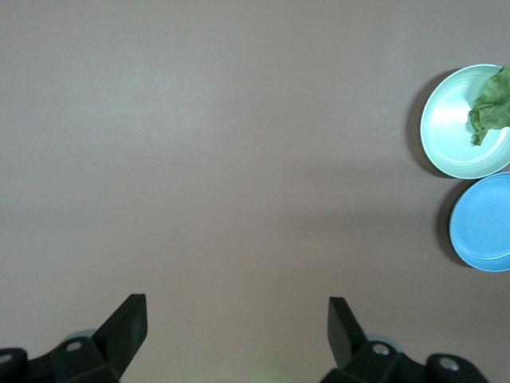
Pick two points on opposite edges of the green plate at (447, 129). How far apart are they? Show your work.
Physical span ≈ 19.2 cm
Opposite edges: (456, 71), (470, 178)
Span in the image = sqrt((470 - 456)^2 + (178 - 71)^2) = 108 px
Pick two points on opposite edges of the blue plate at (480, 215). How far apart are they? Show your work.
Physical span ≈ 17.5 cm
Opposite edges: (479, 181), (479, 269)
Span in the image = 269 - 181 = 88 px
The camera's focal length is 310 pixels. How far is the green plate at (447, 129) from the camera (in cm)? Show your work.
Depth = focal length * physical span / span in the image = 310 * 19.2 / 108 = 55.1 cm
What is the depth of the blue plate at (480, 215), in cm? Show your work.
Depth = focal length * physical span / span in the image = 310 * 17.5 / 88 = 61.6 cm
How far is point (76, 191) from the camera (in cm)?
58.7
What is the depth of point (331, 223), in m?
0.602
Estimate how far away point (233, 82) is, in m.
0.551
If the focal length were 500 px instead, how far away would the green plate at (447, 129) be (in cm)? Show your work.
Depth = focal length * physical span / span in the image = 500 * 19.2 / 108 = 88.9 cm
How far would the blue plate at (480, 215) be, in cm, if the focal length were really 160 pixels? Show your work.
Depth = focal length * physical span / span in the image = 160 * 17.5 / 88 = 31.8 cm
